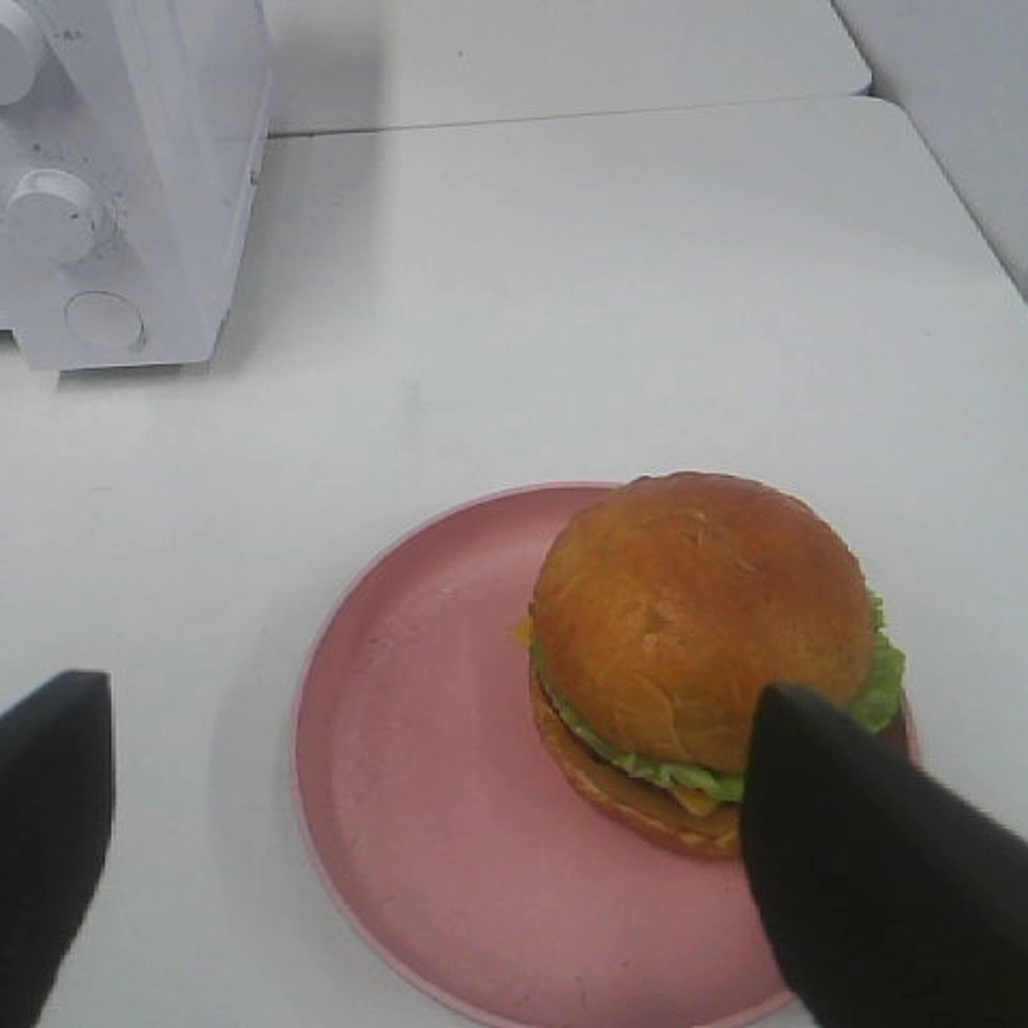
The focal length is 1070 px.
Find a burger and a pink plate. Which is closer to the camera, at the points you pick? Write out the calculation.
Burger: pixel (703, 622), depth ≈ 30.7 cm
Pink plate: pixel (418, 795), depth ≈ 37.3 cm
Depths: 30.7 < 37.3
Closer: burger
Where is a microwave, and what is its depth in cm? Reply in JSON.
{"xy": [161, 129], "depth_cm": 46.4}
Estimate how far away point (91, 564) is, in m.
0.465
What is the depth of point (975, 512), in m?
0.450
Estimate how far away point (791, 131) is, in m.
0.668
